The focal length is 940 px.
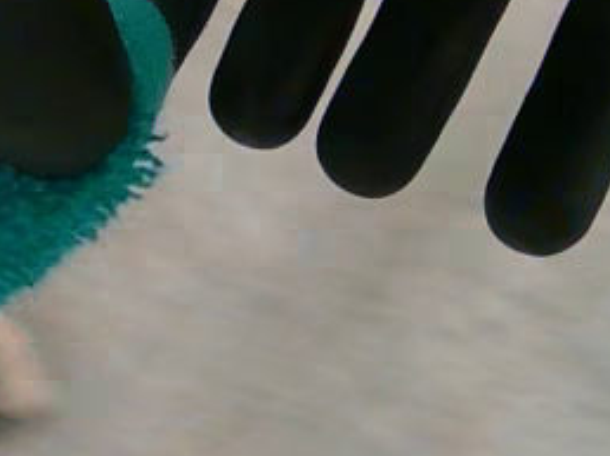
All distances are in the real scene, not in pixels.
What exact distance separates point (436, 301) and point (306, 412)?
12.3 centimetres

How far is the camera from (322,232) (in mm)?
691

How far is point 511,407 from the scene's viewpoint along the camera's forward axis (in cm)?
61.9

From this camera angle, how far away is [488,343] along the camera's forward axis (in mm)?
633

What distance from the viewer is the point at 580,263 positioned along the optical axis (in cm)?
62.0

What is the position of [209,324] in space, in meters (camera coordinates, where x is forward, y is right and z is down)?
(0.711, -0.074, 0.074)

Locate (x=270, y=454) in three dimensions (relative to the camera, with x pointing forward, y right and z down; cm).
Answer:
(67.4, -2.5, 16.4)

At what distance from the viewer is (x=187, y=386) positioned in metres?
0.709

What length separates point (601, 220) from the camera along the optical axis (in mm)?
621

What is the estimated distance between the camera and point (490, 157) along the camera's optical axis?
0.657 meters

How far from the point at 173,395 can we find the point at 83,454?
9.2cm

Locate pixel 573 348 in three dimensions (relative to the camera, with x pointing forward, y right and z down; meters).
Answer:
(0.612, 0.172, 0.078)

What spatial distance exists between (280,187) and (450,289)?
5.99 inches

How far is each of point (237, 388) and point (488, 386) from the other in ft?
0.604

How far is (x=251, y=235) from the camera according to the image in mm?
712

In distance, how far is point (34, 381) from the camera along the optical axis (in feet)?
2.441

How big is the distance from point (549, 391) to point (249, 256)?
23.8cm

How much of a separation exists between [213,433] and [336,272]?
15.1 centimetres
